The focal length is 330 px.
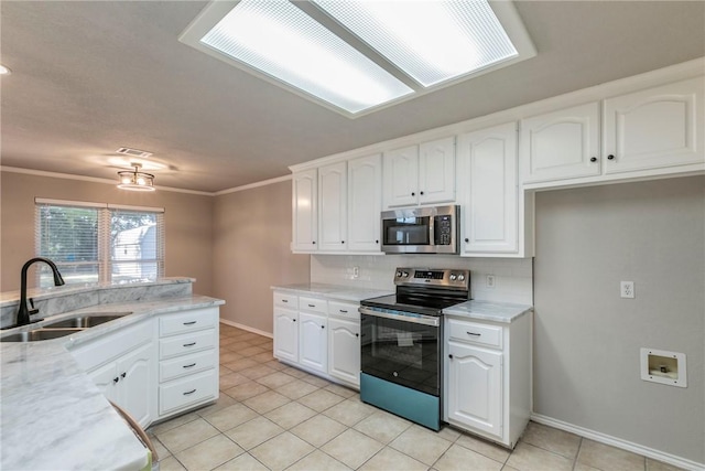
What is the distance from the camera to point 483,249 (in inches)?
102

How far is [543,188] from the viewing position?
2312mm

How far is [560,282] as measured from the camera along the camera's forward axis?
251 centimetres

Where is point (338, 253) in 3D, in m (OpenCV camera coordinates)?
(-0.15, 0.19, 3.63)

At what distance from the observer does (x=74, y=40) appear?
1.58 meters

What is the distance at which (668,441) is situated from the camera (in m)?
2.11

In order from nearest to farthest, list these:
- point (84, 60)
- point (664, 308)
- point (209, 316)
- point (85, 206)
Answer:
point (84, 60) < point (664, 308) < point (209, 316) < point (85, 206)

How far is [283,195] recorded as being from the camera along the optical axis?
15.8 ft

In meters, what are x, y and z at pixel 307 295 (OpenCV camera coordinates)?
(-0.47, 0.63, 3.52)

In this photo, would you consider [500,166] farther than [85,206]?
No

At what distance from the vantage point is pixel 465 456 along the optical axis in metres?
2.17

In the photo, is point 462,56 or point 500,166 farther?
point 500,166

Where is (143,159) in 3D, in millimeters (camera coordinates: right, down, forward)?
(-2362, -860, 3758)

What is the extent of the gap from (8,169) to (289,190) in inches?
133

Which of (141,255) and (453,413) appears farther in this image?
(141,255)

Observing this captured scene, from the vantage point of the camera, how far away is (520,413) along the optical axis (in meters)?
2.38

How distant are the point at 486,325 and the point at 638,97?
1663mm

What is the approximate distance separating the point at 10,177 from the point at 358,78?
4724 mm

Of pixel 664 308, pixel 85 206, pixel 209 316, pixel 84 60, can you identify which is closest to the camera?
pixel 84 60

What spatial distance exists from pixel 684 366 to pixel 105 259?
6.33 m

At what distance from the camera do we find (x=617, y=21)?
4.80 ft

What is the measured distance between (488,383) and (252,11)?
254 cm

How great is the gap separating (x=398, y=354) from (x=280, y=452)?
1078mm
